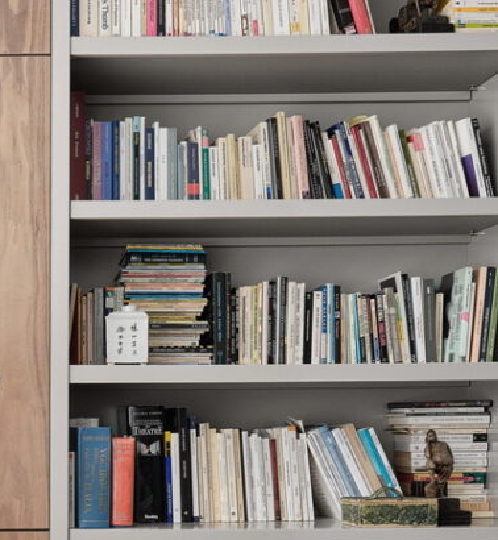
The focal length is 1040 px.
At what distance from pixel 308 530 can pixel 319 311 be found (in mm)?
536

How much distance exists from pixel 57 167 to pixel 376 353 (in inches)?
34.4

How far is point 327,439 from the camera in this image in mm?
2524

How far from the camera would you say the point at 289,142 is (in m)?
2.56

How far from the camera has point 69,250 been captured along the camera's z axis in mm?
2431

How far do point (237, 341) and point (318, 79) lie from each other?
2.25ft

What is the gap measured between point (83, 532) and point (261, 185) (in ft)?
3.01

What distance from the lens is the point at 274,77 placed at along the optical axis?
2.65 meters

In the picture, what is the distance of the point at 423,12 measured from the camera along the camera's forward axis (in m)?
2.64

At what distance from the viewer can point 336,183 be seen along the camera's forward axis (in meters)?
2.56

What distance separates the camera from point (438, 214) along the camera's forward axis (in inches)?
96.7

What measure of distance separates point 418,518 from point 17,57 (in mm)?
1398

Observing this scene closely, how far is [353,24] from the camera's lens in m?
2.55

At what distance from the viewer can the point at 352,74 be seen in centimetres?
267

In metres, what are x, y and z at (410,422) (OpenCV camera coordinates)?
(0.40, 0.38, 2.61)

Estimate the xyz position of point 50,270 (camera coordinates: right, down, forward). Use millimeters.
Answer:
(-450, 2, 2372)

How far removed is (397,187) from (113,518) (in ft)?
3.38

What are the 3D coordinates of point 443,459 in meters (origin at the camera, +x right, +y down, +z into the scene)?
(0.47, 0.45, 2.51)

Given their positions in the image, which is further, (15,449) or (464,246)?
(464,246)

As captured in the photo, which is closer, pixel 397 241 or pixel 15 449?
pixel 15 449
